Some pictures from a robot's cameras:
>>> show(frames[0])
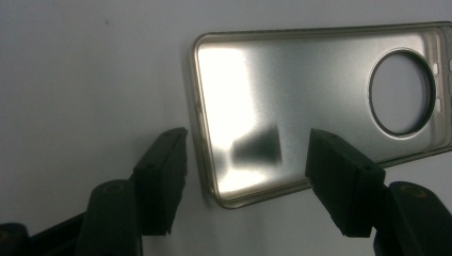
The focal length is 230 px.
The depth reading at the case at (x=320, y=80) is 5.0 inches.
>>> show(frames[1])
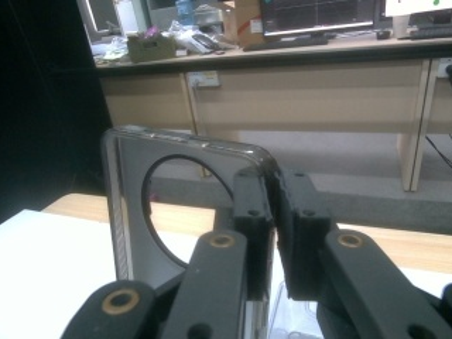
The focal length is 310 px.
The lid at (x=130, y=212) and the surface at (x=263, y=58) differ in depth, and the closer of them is the lid at (x=130, y=212).
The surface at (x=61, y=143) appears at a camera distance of 58.2 inches.
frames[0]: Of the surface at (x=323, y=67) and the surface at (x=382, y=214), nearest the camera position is the surface at (x=382, y=214).
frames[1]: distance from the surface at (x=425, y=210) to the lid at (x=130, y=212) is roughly 64.5 inches
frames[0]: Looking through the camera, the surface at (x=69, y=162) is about 3.6 inches away.
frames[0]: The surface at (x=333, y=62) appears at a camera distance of 5.1 inches.
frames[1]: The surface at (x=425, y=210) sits 56.8 inches from the camera.
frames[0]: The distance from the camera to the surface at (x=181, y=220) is 4.2 inches.
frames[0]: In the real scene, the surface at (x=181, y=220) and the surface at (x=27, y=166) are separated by 2.5 inches, point to point.
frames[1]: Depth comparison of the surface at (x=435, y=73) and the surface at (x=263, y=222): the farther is the surface at (x=435, y=73).
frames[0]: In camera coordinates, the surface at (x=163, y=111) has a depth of 4.1 inches.
